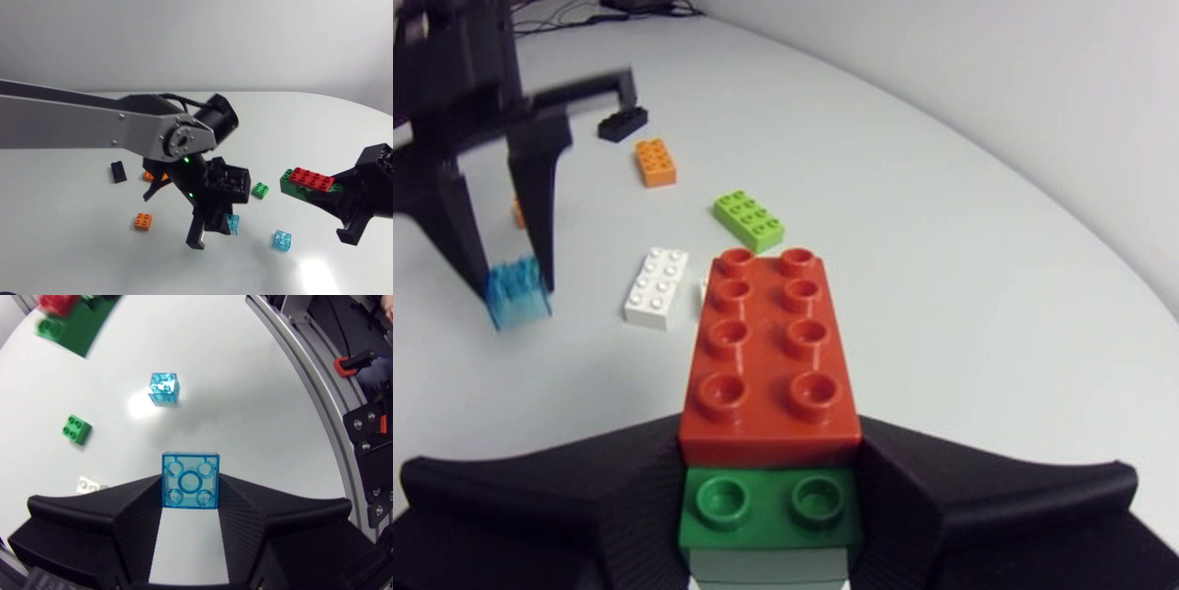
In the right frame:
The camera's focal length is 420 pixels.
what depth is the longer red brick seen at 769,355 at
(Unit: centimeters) 8.5
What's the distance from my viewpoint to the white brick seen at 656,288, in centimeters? 29.9
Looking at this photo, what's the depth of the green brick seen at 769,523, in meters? 0.065
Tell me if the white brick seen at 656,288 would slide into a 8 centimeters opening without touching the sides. Yes
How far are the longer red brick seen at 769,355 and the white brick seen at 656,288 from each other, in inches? 9.2
